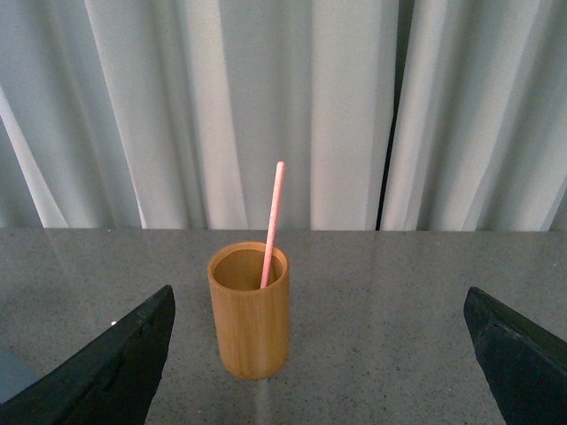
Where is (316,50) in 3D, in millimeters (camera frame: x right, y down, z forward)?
(46, -236, 496)

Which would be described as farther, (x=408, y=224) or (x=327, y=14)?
(x=408, y=224)

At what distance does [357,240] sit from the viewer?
0.625 metres

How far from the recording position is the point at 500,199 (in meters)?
0.657

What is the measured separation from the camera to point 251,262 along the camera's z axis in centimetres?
39.0

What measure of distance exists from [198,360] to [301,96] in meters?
0.406

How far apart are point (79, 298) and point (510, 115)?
69.4 cm

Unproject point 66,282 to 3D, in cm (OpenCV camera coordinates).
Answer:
(-33.0, 10.0, 53.2)

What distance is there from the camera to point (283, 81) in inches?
21.25

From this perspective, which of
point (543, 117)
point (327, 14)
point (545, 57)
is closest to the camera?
point (327, 14)

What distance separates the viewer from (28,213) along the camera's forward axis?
69.8 centimetres

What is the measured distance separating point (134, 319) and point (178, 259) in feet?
1.687

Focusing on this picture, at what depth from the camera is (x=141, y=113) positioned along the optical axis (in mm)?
542

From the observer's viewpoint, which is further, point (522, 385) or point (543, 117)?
point (543, 117)

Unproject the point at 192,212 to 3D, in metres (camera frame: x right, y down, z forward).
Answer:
(-0.176, -0.008, 0.681)

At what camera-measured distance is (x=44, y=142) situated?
22.66 inches

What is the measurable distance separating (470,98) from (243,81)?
35.1cm

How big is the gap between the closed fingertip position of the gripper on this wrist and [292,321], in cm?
37.6

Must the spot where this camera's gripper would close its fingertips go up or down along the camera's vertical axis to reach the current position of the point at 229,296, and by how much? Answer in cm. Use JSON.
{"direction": "down", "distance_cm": 5.0}

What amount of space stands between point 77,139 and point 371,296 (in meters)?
0.553

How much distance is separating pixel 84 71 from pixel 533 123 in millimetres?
734

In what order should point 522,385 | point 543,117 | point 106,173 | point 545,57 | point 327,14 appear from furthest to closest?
point 106,173, point 543,117, point 545,57, point 327,14, point 522,385

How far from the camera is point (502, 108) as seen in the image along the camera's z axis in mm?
516

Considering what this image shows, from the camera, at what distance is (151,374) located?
0.086 meters

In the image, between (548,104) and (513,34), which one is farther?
(548,104)

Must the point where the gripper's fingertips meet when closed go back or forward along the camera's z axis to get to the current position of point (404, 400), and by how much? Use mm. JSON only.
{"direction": "forward", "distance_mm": 260}

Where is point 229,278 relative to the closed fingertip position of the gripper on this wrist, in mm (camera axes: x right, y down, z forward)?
(-67, 45, 284)
